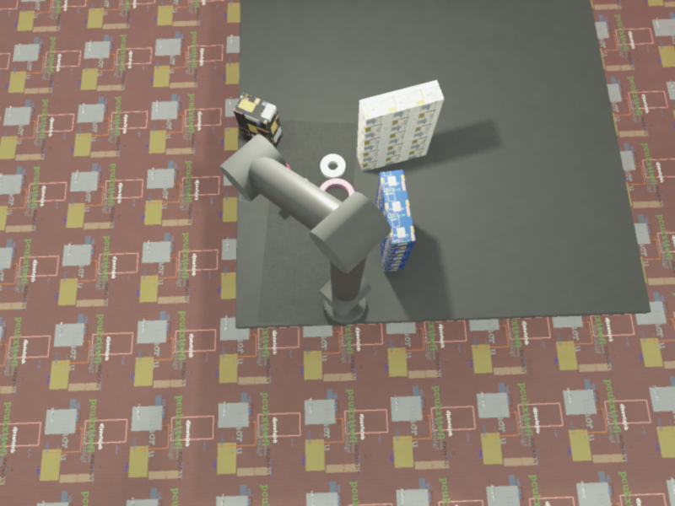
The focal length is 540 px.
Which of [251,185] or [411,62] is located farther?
[411,62]

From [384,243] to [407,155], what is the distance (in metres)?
0.321

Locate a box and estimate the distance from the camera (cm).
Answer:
(257, 119), 146.2 cm

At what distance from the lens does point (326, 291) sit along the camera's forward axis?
4.263ft

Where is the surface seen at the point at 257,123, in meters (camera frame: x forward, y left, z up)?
(1.481, 0.218, 0.354)

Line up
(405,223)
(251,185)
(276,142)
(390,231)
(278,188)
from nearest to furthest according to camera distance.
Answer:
(390,231), (278,188), (251,185), (405,223), (276,142)

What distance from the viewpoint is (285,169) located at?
3.221ft

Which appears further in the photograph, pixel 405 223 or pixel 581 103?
pixel 581 103

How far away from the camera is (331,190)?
1.584 m

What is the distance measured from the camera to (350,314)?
1.449m

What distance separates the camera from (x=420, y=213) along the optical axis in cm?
156.1

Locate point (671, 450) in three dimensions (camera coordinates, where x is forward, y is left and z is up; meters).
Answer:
(2.144, -1.319, -0.782)

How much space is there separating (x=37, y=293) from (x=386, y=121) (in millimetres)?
1814

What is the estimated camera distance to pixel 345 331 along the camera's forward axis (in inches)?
90.06

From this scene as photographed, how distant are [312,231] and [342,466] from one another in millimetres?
1574

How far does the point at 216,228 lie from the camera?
242.0 centimetres

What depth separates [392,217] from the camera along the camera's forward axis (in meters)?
1.266

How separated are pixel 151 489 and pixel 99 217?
3.885 feet
